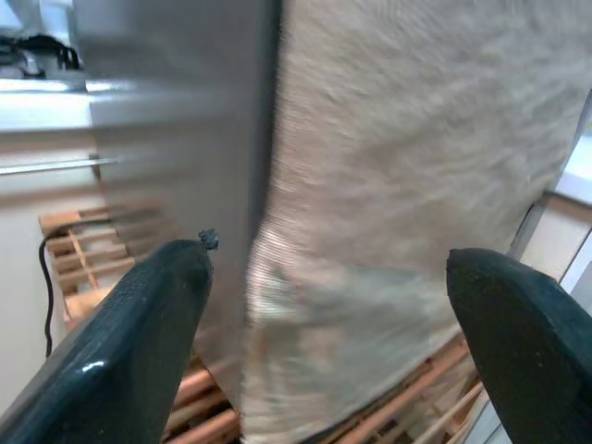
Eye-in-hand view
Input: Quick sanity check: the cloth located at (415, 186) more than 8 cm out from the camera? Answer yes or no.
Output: Yes
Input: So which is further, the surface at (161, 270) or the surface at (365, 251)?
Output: surface at (365, 251)
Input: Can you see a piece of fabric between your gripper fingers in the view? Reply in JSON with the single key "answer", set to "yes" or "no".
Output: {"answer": "yes"}
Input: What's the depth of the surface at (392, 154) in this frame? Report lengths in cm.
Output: 17.4
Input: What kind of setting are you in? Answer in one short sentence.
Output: You are indoors, close to a grey panel, with pale surfaces and wooden slats nearby.
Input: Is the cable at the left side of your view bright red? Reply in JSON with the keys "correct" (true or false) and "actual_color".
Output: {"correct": false, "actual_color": "black"}
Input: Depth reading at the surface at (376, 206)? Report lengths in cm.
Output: 18.8
